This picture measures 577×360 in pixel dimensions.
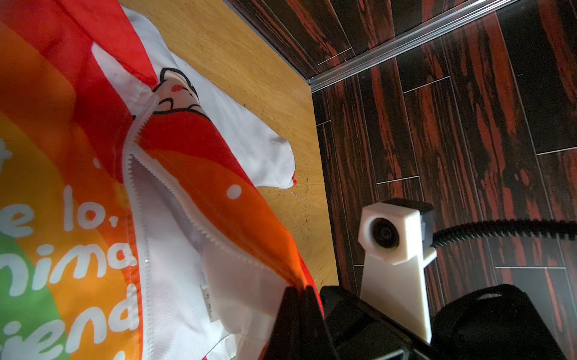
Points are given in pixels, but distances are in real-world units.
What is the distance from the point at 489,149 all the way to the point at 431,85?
0.205 m

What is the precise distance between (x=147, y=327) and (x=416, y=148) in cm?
62.7

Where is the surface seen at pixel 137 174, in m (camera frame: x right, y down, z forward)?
(-0.136, -0.007, 0.171)

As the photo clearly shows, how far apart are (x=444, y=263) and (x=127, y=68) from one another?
2.264 feet

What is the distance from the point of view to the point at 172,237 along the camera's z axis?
0.187m

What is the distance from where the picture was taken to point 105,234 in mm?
152

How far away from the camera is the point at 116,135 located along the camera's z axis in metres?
0.163

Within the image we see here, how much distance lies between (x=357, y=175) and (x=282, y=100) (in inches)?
12.26

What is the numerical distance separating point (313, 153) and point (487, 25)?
1.671 feet

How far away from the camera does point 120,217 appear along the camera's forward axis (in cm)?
16.1

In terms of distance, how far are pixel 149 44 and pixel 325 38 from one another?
0.460 m

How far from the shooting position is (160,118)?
167mm

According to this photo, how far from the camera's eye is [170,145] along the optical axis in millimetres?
153

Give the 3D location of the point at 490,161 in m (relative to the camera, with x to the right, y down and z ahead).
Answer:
(0.456, -0.050, 0.479)

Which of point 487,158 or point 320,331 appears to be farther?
point 487,158

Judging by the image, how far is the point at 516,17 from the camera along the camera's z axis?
46.7 centimetres

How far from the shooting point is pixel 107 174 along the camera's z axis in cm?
15.8

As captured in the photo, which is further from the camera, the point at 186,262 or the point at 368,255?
the point at 186,262

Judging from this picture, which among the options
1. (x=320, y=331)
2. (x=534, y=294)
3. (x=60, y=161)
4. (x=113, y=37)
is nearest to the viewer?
(x=320, y=331)

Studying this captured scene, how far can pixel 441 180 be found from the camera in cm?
52.6

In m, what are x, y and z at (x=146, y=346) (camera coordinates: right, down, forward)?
(-0.122, 0.122, 0.162)

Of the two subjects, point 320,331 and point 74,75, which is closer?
point 320,331

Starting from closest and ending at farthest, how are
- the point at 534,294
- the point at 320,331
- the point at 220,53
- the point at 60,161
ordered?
the point at 320,331 → the point at 60,161 → the point at 220,53 → the point at 534,294
